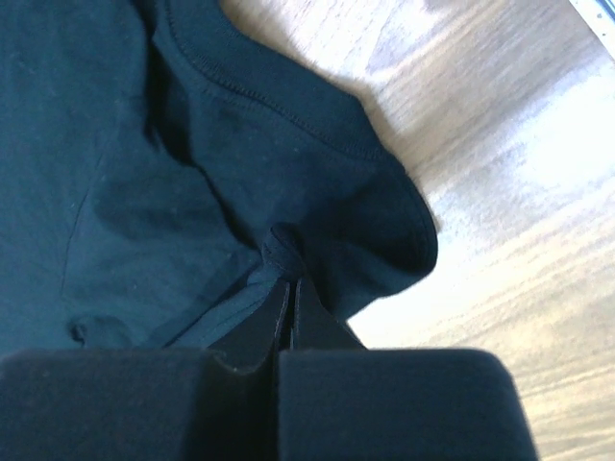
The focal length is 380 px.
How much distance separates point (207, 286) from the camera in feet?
0.709

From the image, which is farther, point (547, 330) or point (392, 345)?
point (392, 345)

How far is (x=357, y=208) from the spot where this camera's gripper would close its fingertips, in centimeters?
4.4

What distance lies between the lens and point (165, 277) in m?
0.220

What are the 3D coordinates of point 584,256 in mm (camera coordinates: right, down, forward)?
(111, 10, 152)

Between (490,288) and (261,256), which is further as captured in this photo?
(261,256)

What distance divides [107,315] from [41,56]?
16.4 centimetres

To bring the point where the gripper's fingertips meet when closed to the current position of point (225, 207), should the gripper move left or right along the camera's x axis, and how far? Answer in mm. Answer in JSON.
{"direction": "left", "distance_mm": 36}

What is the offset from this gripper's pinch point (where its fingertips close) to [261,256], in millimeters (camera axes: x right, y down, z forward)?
(-19, -7, 46)

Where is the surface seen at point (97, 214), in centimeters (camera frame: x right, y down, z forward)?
(-11.0, -1.0, 19.6)

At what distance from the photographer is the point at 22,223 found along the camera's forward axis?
0.238 m

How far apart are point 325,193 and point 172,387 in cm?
14.1

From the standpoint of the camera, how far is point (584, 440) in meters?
0.200

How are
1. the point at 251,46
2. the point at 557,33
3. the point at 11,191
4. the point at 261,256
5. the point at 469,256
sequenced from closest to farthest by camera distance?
the point at 557,33
the point at 251,46
the point at 469,256
the point at 261,256
the point at 11,191

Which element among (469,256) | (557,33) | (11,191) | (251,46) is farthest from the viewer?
(11,191)

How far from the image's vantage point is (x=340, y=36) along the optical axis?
13.9cm

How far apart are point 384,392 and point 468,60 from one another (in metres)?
0.133

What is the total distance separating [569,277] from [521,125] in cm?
7.0

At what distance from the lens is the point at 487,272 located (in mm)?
169

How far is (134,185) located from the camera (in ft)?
0.615

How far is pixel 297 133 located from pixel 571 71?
97mm

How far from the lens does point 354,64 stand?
0.469 ft

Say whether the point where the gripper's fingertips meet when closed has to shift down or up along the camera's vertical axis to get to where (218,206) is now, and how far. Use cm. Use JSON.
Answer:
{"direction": "up", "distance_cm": 3.3}

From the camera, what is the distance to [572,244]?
0.151 m

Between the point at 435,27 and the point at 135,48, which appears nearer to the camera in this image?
the point at 435,27

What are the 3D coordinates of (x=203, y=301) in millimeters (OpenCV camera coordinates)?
(-62, 40, 223)

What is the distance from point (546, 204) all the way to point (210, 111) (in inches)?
5.50
